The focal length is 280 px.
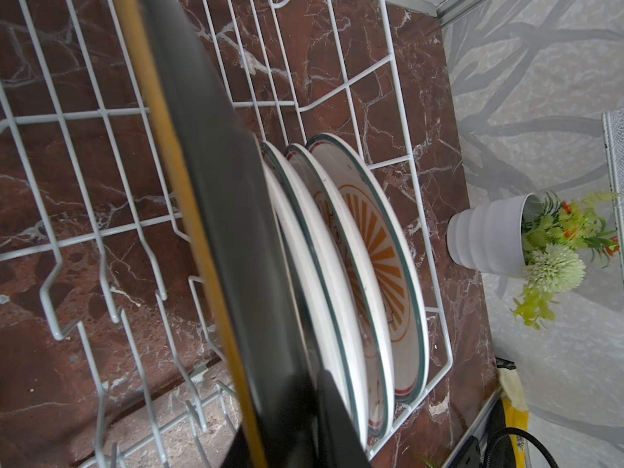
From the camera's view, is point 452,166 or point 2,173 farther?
point 452,166

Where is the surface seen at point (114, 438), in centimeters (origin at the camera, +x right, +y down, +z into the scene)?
(-15.5, 14.9, 21.1)

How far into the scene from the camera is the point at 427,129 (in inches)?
19.49

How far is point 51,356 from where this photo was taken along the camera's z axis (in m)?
0.190

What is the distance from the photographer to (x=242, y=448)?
0.063 m

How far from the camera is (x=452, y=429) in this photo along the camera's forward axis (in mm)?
509

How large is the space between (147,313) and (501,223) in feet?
1.574

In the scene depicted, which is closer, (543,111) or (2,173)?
(2,173)

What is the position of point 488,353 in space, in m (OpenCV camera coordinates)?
(0.363, 0.231, 0.602)

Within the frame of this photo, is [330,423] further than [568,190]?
No

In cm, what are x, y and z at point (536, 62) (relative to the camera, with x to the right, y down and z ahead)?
(39.7, -28.5, 51.2)

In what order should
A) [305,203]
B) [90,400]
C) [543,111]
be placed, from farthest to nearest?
[543,111]
[90,400]
[305,203]

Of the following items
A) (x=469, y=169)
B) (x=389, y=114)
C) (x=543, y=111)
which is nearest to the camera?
(x=389, y=114)

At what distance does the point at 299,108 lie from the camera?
12.81 inches

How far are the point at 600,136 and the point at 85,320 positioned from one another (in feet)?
2.390

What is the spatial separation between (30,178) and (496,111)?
0.711m

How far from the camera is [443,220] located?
20.25 inches

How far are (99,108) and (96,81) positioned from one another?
0.021 meters

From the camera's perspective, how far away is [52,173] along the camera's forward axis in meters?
0.192

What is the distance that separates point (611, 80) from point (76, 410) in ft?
2.525

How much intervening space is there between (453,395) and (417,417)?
0.111 metres

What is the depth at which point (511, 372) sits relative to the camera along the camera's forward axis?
63.1 cm

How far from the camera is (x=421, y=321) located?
14.5 centimetres
